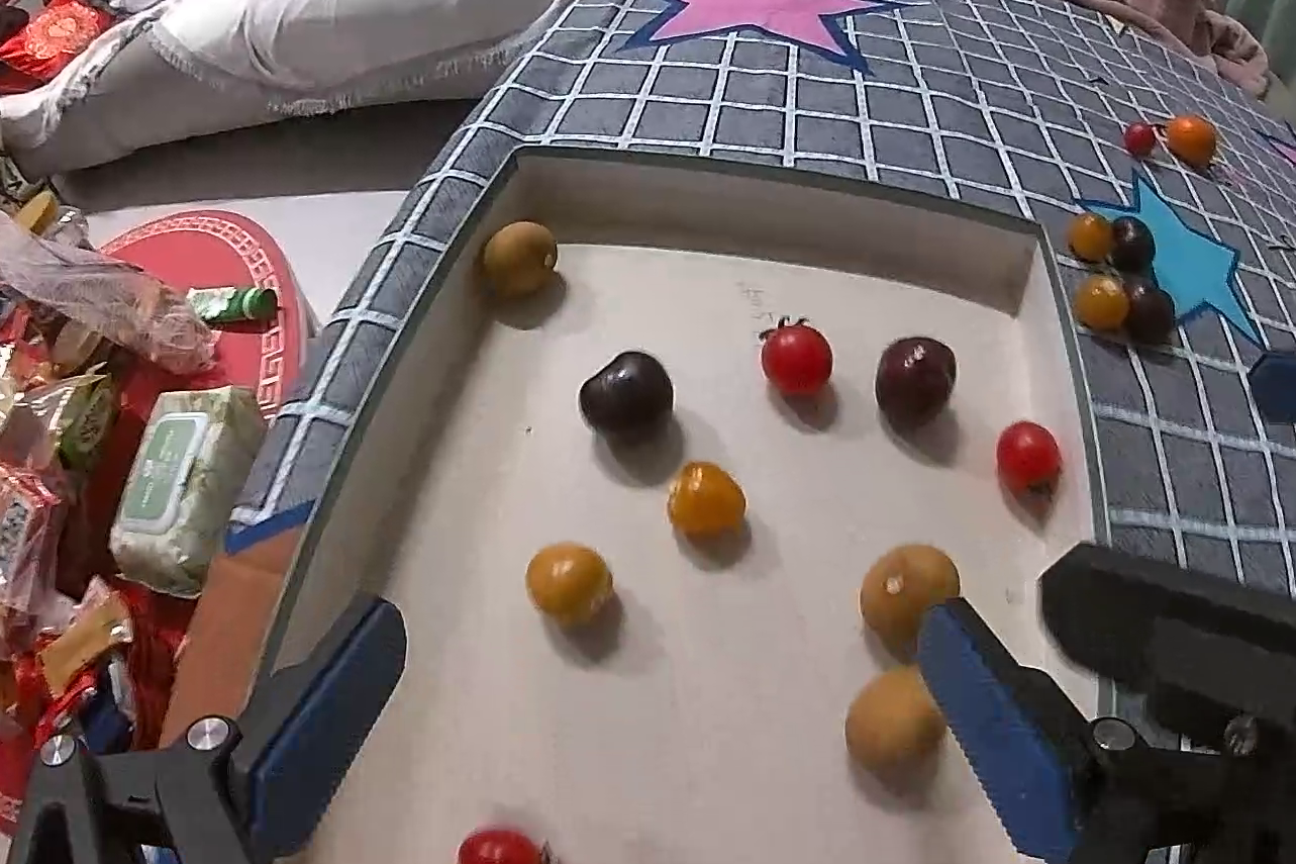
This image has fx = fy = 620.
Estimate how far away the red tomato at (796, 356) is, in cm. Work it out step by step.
True size ≈ 2.2 cm
Endpoints: (796, 322), (796, 395)
Size in the image = 395 - 322 = 73 px
Depth = focal length * true size / size in the image = 620 * 2.2 / 73 = 18.7 cm
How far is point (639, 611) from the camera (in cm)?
16.4
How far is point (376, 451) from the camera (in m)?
0.17
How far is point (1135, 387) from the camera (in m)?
0.20
